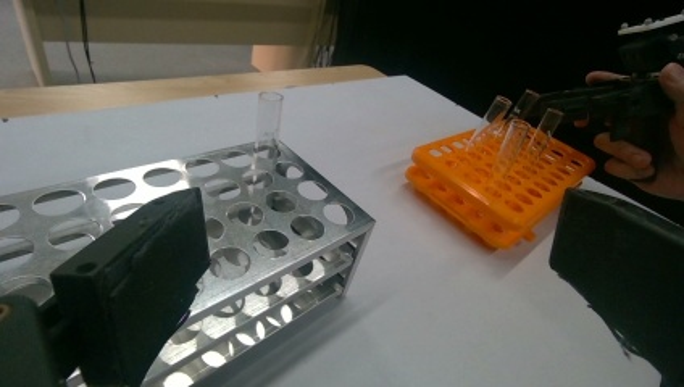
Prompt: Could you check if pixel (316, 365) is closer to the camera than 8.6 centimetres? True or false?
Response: false

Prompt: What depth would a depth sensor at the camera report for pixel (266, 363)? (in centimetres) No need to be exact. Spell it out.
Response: twenty centimetres

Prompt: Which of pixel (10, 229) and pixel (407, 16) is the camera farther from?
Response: pixel (407, 16)

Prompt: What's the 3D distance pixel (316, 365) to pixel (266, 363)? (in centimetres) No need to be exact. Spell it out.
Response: three centimetres

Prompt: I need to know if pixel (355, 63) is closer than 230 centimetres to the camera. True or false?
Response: true

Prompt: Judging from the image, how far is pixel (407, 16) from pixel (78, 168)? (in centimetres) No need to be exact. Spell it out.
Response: one hundred thirty-eight centimetres

